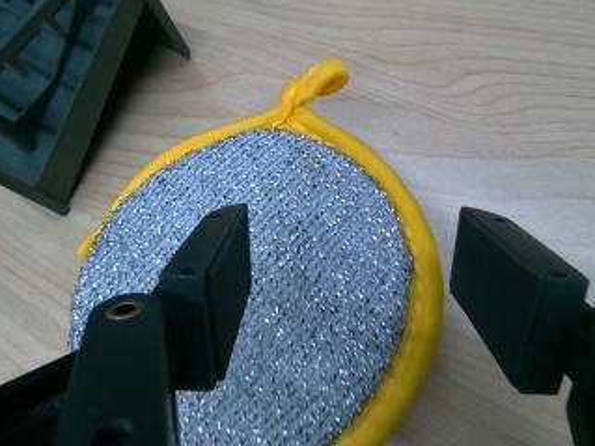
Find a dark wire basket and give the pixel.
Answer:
(36,101)

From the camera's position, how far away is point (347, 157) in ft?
0.423

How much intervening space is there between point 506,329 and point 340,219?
5.6 cm

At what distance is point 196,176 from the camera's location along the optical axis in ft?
0.447

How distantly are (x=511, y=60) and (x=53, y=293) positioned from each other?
0.679 feet

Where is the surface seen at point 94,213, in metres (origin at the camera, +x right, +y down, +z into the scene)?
(-0.086, -0.004, 0.176)

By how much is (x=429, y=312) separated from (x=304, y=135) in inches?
2.71

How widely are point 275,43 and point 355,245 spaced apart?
0.382 ft

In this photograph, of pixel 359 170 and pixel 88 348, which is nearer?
pixel 88 348

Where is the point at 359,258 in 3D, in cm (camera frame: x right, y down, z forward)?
(1.8, 1.0, 11.5)

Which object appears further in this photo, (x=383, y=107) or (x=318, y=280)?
(x=383, y=107)

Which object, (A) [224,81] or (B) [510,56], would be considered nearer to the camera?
(B) [510,56]

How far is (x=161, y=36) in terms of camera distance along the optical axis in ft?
0.616

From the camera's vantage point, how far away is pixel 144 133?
185 millimetres

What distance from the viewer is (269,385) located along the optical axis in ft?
0.353

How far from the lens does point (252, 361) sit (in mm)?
110

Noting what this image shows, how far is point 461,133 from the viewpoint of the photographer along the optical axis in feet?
0.499

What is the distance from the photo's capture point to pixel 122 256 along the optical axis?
0.428ft
